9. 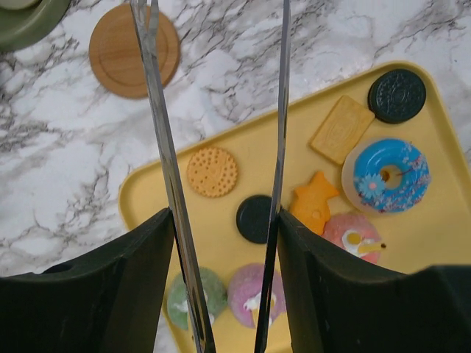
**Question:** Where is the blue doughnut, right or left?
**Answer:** right

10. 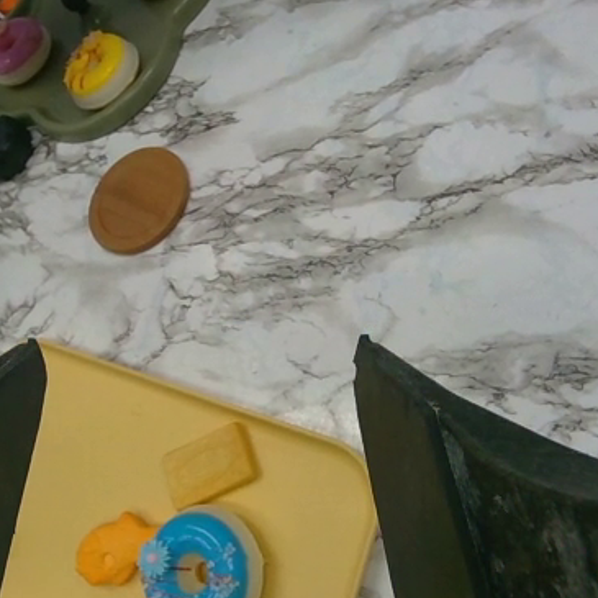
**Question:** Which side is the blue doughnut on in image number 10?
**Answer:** left

